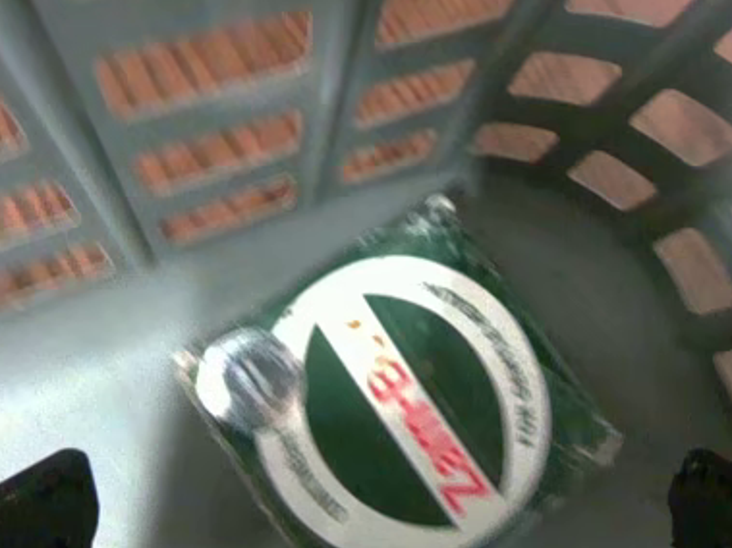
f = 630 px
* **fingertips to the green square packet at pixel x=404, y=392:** 29 millimeters
